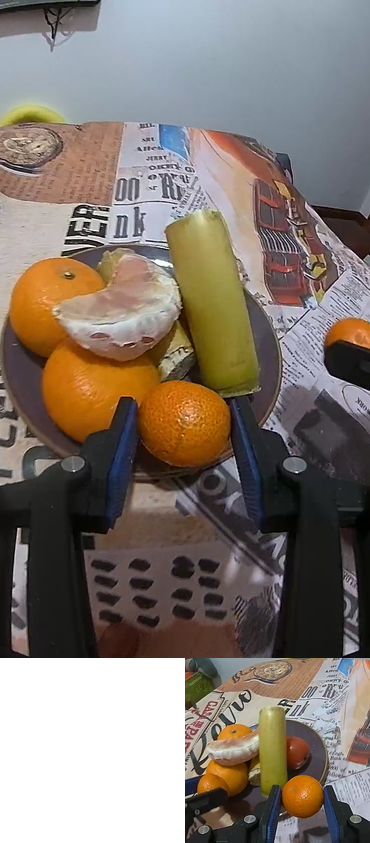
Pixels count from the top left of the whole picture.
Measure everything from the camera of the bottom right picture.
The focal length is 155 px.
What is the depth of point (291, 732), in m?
0.269
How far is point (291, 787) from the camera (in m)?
0.110
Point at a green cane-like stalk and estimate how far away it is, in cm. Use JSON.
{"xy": [271, 747], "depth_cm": 17.4}
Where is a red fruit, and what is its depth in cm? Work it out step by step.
Location: (296, 750)
Edges: (297, 737), (298, 768)
Apparent size = √((298 − 297)² + (768 − 737)²) = 31 px
True size ≈ 4.4 cm
Distance = focal length × true size ÷ apparent size = 155 × 4.4 ÷ 31 = 22.0 cm
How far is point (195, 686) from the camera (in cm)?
114.1
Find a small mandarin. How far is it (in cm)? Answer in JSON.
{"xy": [212, 785], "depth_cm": 14.0}
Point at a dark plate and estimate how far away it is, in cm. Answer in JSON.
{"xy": [318, 747], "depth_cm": 23.4}
